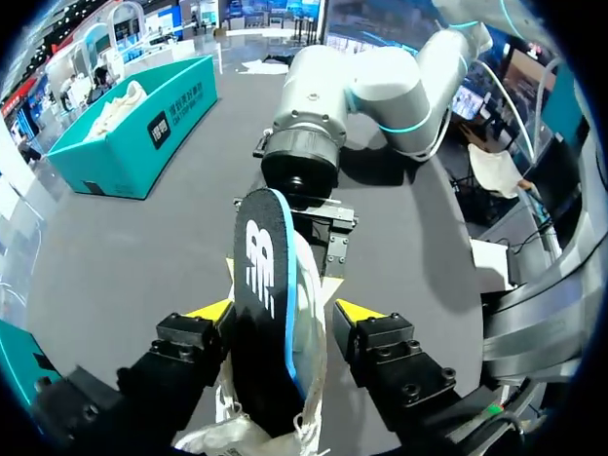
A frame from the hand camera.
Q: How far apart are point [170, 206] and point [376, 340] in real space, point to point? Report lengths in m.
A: About 0.327 m
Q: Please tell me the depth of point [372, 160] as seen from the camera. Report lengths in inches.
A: About 15.1 in
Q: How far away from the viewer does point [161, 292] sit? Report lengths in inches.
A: About 8.3 in
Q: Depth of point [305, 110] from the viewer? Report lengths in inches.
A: About 8.1 in
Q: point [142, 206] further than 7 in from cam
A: Yes
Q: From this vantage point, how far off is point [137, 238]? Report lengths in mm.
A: About 242 mm
